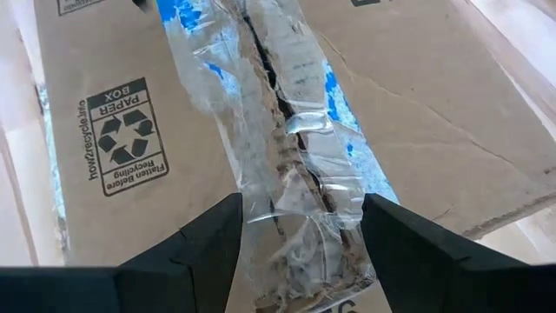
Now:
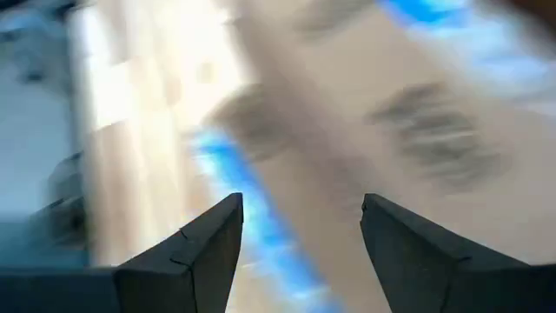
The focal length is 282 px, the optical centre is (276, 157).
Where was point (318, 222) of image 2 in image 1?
hidden
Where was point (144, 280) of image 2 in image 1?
on the gripper
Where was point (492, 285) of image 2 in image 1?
on the gripper
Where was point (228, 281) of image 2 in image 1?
on the gripper
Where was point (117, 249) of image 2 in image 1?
out of view
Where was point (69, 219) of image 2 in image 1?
out of view
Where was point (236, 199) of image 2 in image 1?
on the gripper
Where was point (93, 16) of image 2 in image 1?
out of view
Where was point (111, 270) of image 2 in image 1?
on the gripper
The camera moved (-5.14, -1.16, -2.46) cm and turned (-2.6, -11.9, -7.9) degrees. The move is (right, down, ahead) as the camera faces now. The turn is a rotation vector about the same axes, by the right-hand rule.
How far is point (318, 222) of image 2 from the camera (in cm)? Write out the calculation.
Same point in image 1: hidden, so can't triangulate
Estimated depth ~ 29.1 cm
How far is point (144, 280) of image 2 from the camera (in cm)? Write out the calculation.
Same point in image 1: it moves with the camera, so can't triangulate
Estimated depth ~ 4.1 cm
